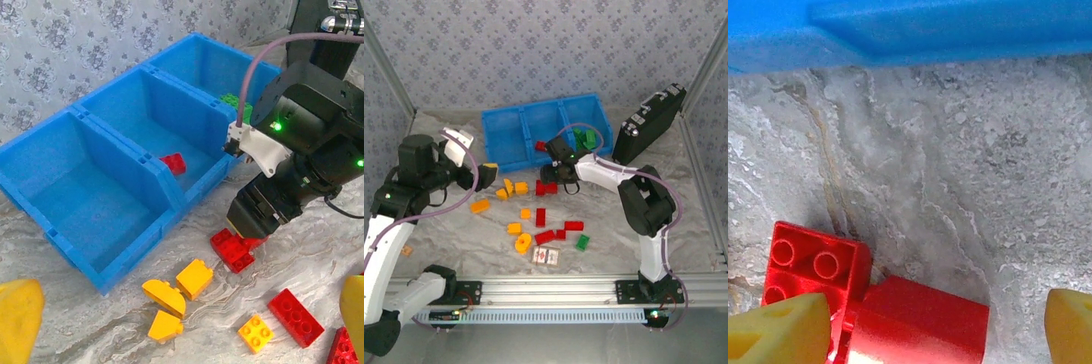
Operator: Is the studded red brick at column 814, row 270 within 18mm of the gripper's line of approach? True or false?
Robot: False
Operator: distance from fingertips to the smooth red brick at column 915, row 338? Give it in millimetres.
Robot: Distance is 15mm.
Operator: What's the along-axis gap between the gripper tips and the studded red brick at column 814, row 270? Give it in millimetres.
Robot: Approximately 28mm.
